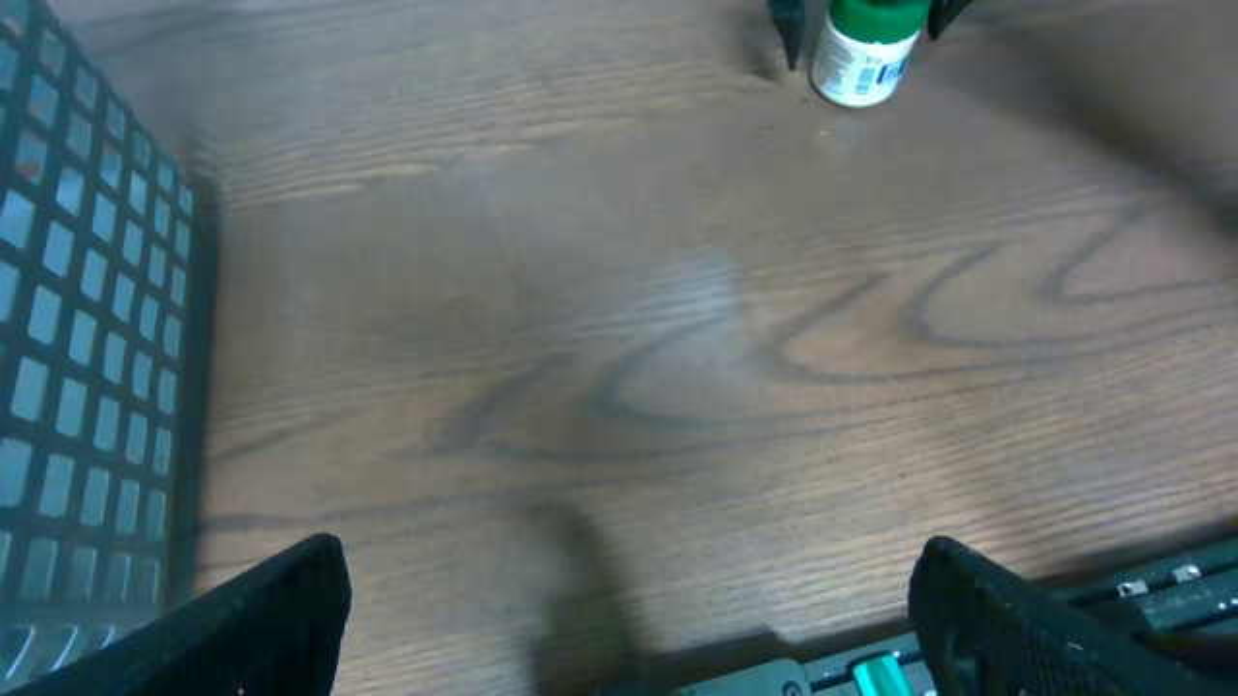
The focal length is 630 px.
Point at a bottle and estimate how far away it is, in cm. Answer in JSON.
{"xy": [871, 31], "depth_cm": 42.1}
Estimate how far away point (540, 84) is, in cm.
51.1
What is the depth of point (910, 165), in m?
0.461
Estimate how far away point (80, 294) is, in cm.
30.1
